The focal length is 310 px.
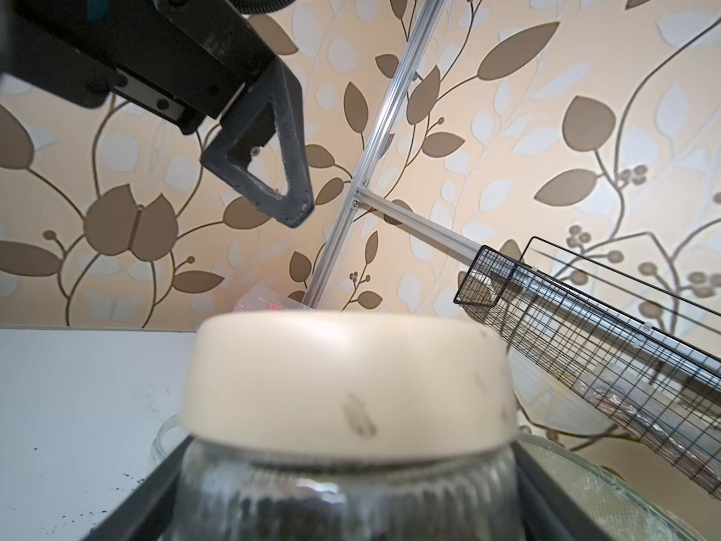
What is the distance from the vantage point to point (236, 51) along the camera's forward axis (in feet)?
0.51

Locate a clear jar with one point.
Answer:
(344, 499)

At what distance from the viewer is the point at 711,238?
43.1 cm

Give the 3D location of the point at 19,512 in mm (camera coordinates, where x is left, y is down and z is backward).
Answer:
(364, 240, -315)

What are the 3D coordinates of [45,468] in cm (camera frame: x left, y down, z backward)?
(38.2, 22.3, -35.9)

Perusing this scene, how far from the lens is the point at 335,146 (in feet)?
2.65

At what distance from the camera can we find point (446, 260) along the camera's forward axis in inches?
26.89

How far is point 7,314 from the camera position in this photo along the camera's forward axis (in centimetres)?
55.0

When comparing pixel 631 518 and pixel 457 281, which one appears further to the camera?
pixel 457 281

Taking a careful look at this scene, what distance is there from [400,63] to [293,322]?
0.93 metres

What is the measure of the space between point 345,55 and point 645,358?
77.5cm

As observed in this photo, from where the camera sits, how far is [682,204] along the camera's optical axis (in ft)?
1.49

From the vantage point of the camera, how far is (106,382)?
0.49m

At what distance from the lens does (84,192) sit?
1.788 ft

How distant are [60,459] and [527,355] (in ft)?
2.23

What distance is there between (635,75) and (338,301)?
2.409ft

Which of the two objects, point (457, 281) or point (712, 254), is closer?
point (712, 254)

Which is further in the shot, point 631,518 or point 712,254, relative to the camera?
point 712,254
